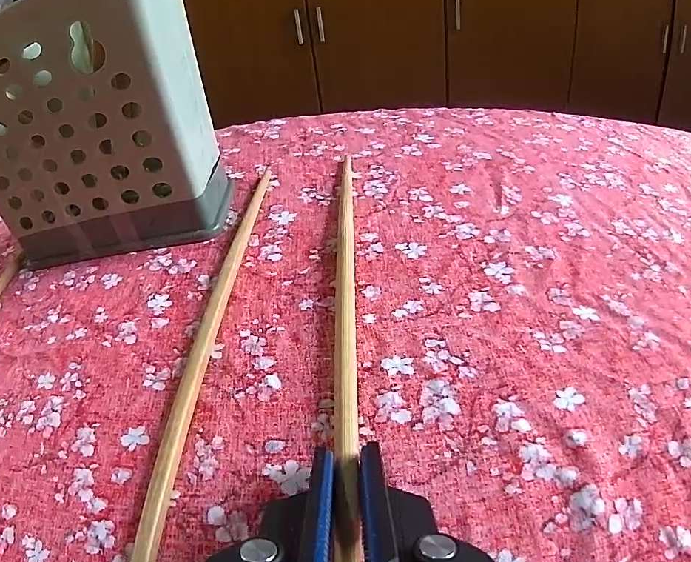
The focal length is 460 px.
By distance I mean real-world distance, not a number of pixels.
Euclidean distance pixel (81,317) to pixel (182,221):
7 centimetres
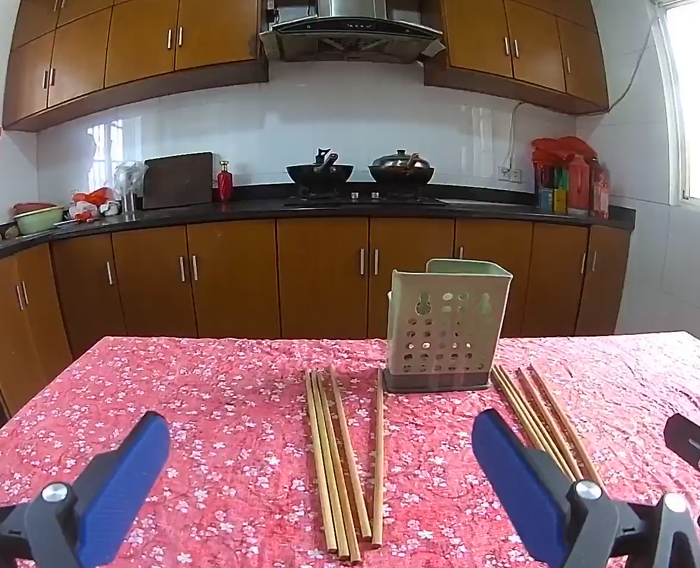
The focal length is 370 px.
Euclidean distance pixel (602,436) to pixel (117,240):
171 centimetres
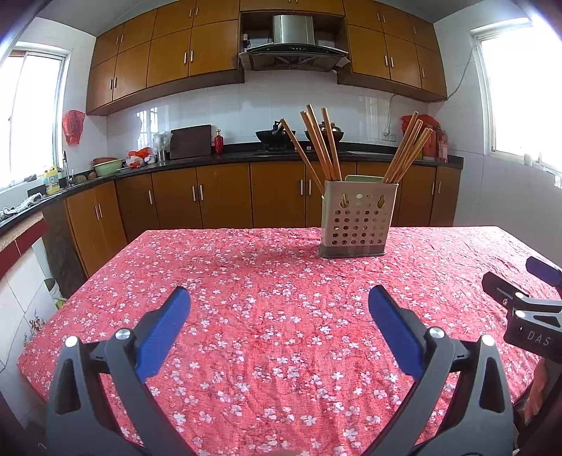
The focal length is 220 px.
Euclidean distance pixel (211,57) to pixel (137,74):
71 centimetres
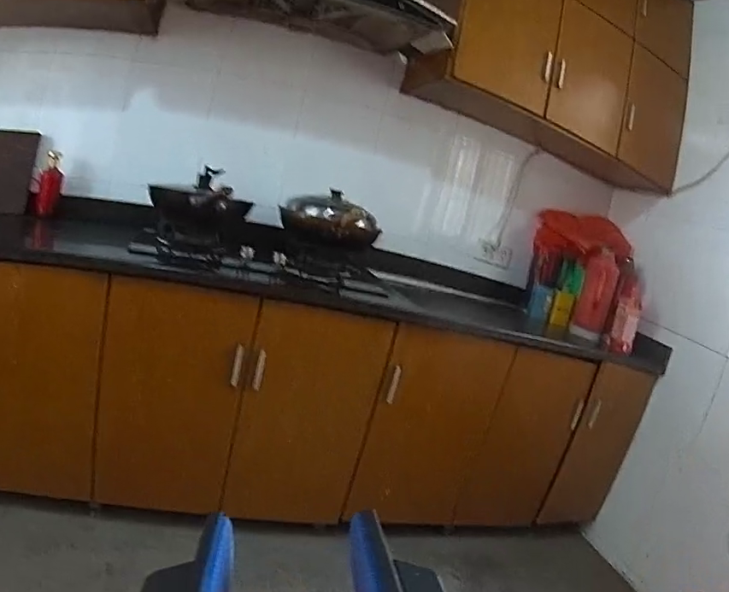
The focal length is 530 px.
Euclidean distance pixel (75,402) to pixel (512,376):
126 centimetres
